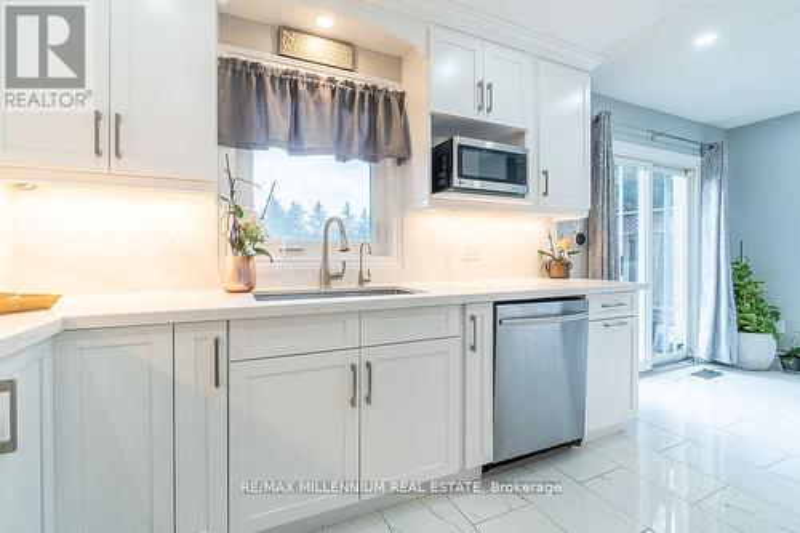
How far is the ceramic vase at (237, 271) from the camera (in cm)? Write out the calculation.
Edges: (239, 255), (239, 293)
True size ≈ 17.4 cm
Apparent size = 293 - 255 = 38 px
Focal length ≈ 390 px
Distance from the camera = focal length × true size / apparent size = 390 × 17.4 / 38 = 178.6 cm
